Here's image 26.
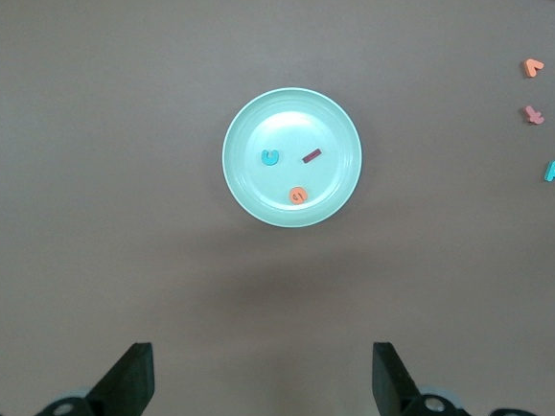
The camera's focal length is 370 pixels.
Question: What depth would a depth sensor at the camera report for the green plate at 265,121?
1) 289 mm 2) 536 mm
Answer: 2

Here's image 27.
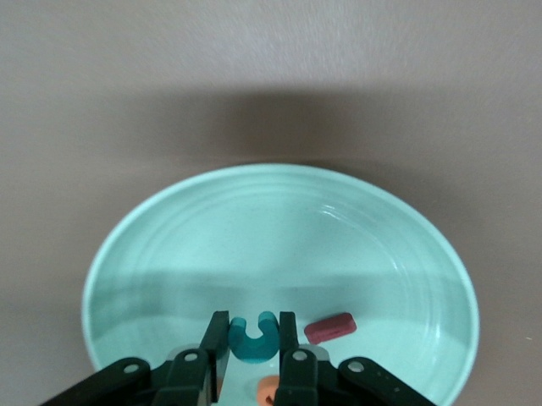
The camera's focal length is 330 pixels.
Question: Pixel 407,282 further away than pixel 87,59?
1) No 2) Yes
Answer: 2

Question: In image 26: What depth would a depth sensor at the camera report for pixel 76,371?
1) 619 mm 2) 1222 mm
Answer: 1

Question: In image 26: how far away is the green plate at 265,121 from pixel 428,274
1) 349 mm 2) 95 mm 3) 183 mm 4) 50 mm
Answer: 1

